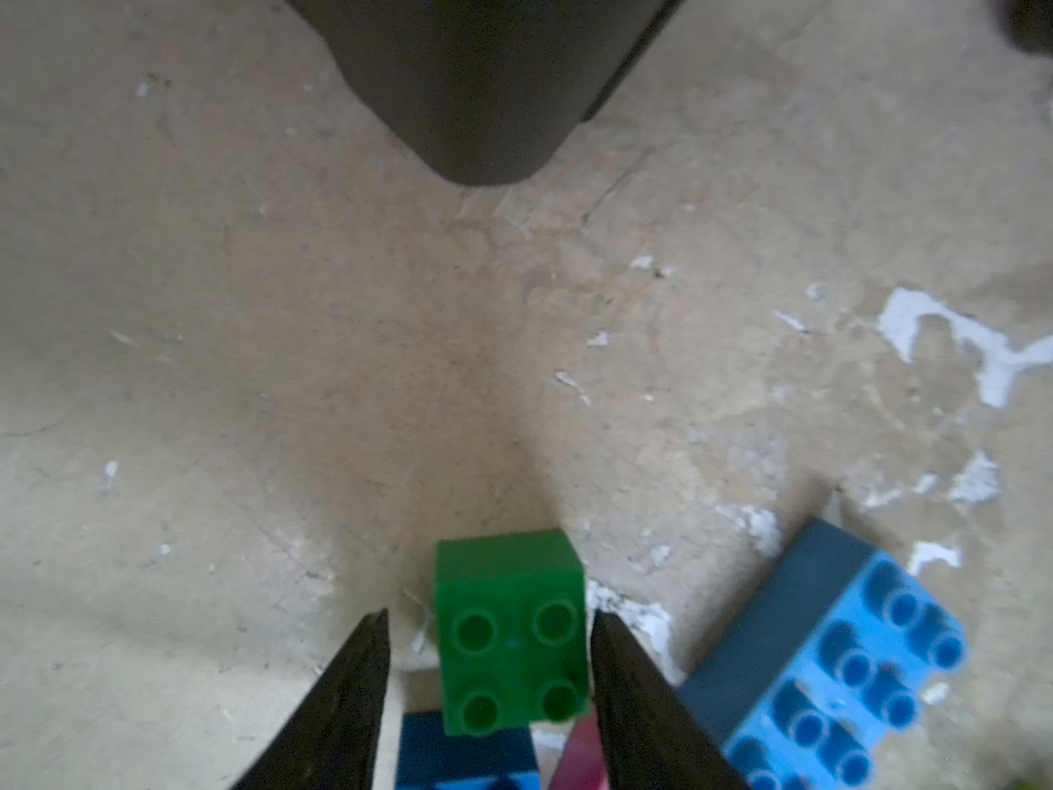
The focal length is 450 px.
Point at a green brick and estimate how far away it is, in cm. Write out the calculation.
Location: (511, 631)
Opposite edges: (438, 639), (587, 627)
Span in pixels = sqrt((587 - 438)**2 + (639 - 627)**2) = 149 px
Physical span ~ 3.0 cm
Distance = focal length * physical span / span in pixels = 450 * 3.0 / 149 = 9.1 cm
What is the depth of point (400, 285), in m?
0.102
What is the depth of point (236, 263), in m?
0.098
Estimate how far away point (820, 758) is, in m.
0.102
